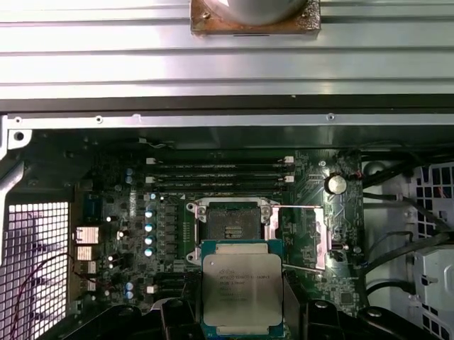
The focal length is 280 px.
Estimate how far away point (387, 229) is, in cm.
31.9
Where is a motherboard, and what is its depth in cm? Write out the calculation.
Position in the image: (157, 202)
Opposite edges: (77, 229), (363, 232)
Size in pixels = sqrt((363 - 77)**2 + (232 - 229)**2) = 286 px
Actual size ~ 29.9 cm
Depth = focal length * actual size / size in pixels = 280 * 29.9 / 286 = 29.3 cm
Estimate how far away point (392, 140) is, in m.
0.259
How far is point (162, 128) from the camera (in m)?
0.172
